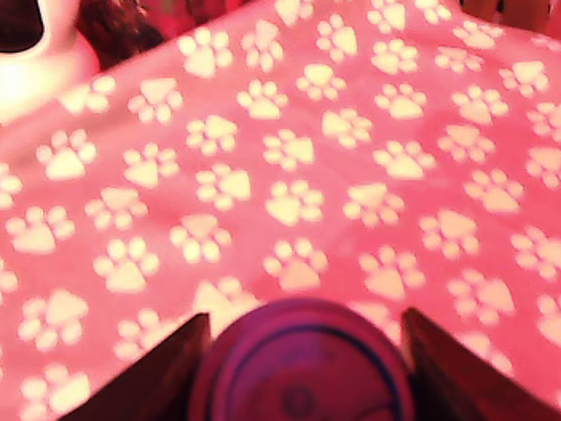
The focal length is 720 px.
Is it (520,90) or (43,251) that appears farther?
(520,90)

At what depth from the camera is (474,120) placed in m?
0.456

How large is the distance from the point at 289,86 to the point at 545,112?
0.542 feet

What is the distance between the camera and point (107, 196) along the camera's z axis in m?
0.408

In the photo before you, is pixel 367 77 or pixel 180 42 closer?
pixel 180 42

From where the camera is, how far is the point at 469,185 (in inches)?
16.59

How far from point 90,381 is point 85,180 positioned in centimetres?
12.6

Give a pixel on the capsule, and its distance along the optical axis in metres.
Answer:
[303,418], 0.108 metres

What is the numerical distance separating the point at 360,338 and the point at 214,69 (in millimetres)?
352

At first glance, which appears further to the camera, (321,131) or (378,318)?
(321,131)

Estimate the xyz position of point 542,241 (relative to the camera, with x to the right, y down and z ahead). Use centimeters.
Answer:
(14.3, 1.7, 39.7)

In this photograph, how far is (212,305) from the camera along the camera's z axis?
0.366m

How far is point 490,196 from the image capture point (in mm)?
417

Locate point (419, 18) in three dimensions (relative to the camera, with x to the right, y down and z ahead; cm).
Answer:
(10.1, -14.0, 51.7)

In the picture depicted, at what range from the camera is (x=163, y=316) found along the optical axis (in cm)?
36.1

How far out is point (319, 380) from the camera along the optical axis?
11.0 centimetres

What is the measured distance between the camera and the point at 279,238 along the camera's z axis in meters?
0.394

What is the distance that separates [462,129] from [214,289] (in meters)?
0.191
